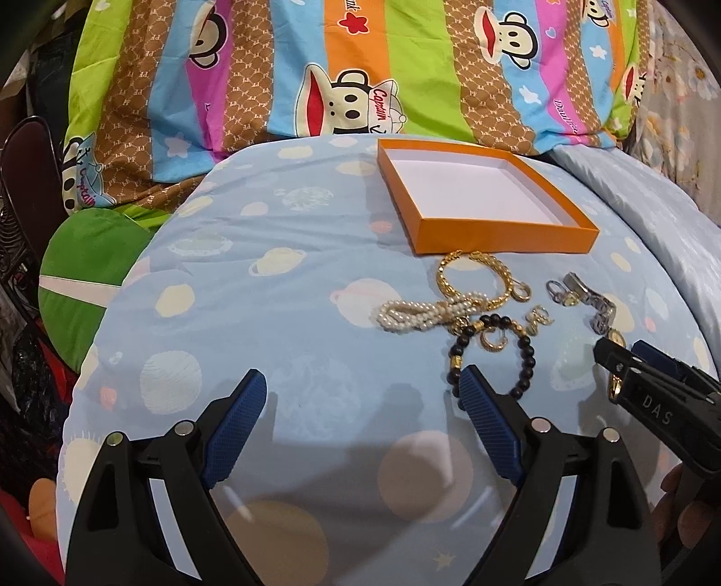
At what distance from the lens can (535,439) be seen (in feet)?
0.204

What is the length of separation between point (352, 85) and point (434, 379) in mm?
530

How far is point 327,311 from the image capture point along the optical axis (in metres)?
0.174

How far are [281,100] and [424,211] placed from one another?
0.414 metres

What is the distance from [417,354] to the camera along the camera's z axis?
153 mm

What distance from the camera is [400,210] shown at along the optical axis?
239 mm

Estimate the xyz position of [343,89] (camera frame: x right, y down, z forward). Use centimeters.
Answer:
(-3.1, -37.9, 41.8)

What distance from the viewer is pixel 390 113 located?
46.2 cm

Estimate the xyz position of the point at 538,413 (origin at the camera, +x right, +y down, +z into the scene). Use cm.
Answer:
(10.1, 6.9, 12.3)

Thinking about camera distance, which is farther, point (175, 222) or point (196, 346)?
point (175, 222)

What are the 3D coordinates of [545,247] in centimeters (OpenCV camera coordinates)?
(17.1, -4.2, 21.2)

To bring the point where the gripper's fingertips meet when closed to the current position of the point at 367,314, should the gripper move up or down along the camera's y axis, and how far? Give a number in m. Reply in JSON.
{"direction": "up", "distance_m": 0.021}

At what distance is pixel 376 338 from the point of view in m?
0.161

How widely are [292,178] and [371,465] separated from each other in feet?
0.989

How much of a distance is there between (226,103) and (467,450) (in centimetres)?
67.4

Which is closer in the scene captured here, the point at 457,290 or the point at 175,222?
the point at 457,290

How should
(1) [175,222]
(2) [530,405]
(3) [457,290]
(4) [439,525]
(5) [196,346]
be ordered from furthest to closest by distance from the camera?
(1) [175,222], (3) [457,290], (5) [196,346], (2) [530,405], (4) [439,525]

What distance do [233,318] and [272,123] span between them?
44.8cm

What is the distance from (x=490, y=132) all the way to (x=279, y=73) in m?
0.442

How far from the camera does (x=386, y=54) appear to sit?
0.409 metres

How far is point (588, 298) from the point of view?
0.174 m

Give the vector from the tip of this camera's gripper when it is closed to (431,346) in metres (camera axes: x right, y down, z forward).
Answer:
(0.042, -0.003, 0.026)

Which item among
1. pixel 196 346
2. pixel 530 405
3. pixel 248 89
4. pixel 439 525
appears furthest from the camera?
pixel 248 89

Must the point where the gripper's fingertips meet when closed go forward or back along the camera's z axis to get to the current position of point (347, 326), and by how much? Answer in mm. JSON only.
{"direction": "forward", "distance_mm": 36}

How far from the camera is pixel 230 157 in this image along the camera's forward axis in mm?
380

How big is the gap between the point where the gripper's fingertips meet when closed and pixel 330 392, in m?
0.024
